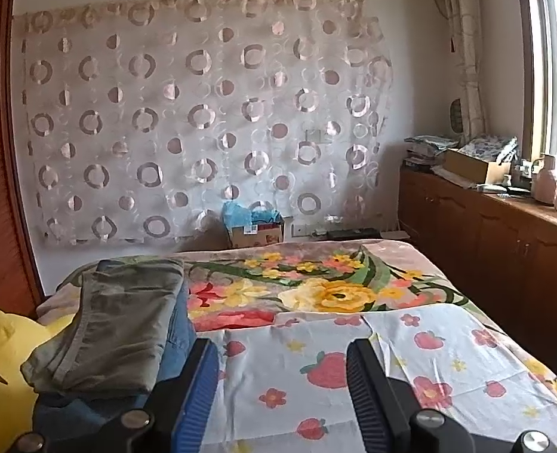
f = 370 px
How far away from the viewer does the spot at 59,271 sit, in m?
2.04
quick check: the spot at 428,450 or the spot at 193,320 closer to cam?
spot at 428,450
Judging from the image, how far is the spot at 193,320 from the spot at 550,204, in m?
1.65
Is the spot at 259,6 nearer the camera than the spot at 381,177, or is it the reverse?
spot at 259,6
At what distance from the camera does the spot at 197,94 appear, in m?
1.95
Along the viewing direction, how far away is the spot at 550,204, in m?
1.41
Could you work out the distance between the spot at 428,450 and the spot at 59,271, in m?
2.45
